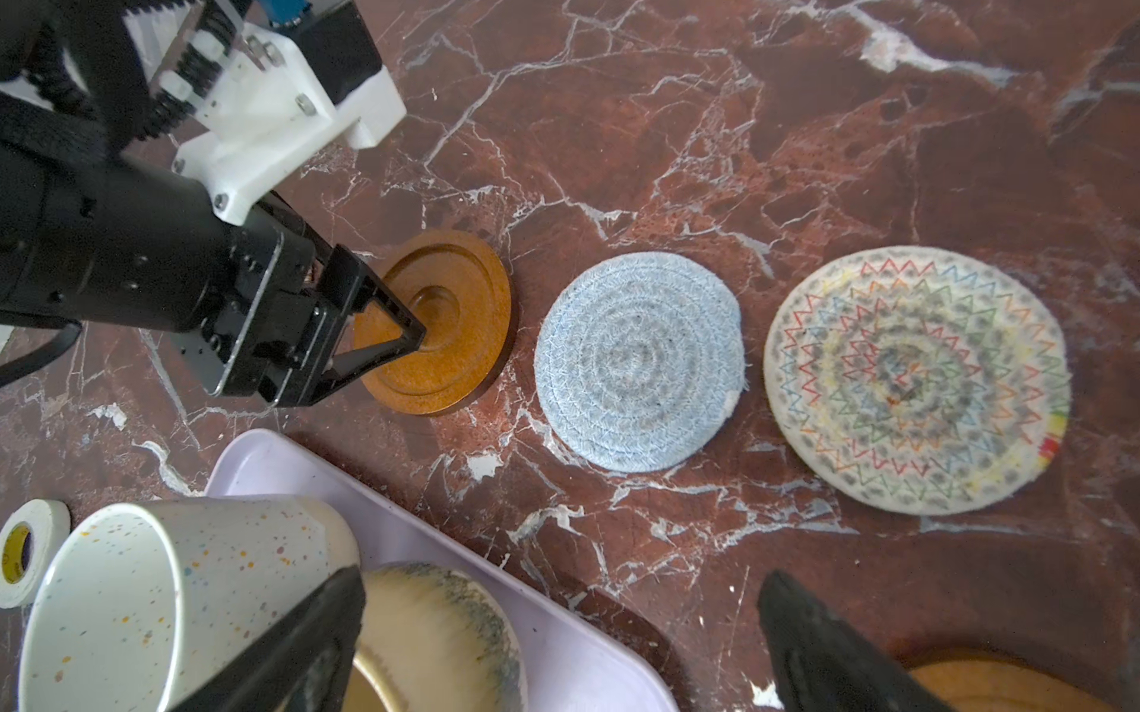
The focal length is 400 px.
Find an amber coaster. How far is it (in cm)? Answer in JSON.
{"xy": [445, 273], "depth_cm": 24.9}
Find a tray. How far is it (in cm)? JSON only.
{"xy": [583, 673], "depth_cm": 18.1}
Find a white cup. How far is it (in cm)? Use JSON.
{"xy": [219, 582], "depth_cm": 15.2}
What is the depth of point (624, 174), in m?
0.237
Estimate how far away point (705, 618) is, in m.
0.174
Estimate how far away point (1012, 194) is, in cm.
17.6
